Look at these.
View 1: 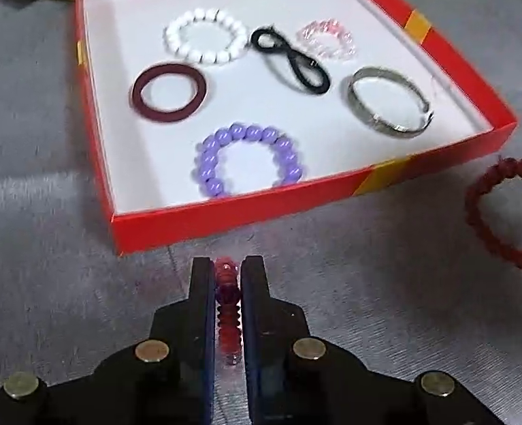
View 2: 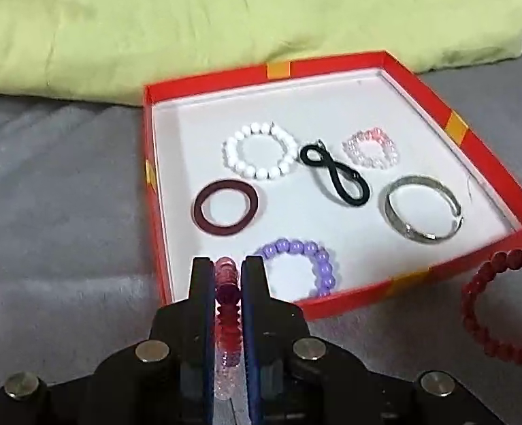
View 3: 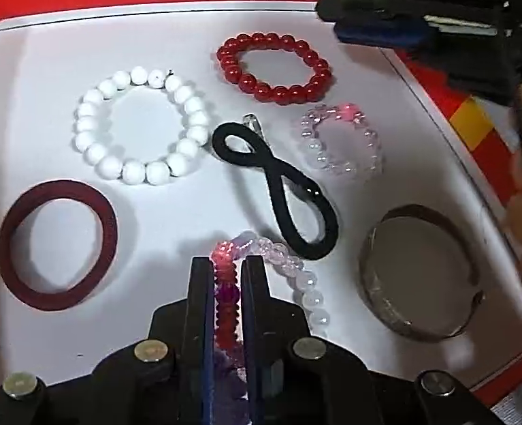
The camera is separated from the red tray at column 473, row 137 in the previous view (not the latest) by 12.5 in.
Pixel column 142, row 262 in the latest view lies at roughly 5.7 in from the camera.
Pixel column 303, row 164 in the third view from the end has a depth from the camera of 9.0 in.
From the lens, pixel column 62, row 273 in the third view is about 5.3 in away.
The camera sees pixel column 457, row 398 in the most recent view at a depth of 2.7 in.
